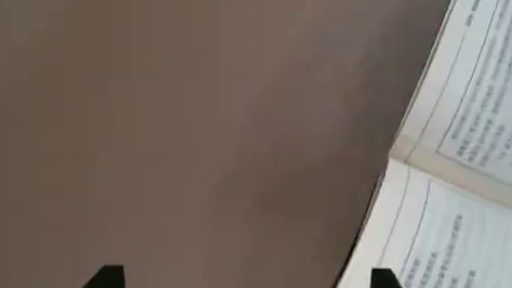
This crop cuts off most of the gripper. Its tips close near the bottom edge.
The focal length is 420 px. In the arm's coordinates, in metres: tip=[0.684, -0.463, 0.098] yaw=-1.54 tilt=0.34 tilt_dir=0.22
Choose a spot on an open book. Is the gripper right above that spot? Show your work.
Open book: pixel (509, 187)
Going straight down, the gripper lands at: (272, 255)
Offset right in the image: about 0.134 m
Offset up in the image: about 0.039 m
Image right, in the arm's axes = (cos(yaw), sin(yaw)) = (cos(-1.54), sin(-1.54)) = (0.031, -1.000)
Image up, in the arm's axes = (-sin(yaw), cos(yaw)) = (1.000, 0.031)
Move = offset right * image right + offset up * image up = 0.134 * (0.031, -1.000) + 0.039 * (1.000, 0.031) = (0.043, -0.133) m
Goal = tip + move = (0.684, -0.463) + (0.043, -0.133) = (0.727, -0.596) m
Distance to move = sqrt(0.043^2 + (-0.133)^2) = 0.140 m
Lined up (within 0.02 m)? 0.140 >= 0.02, so no
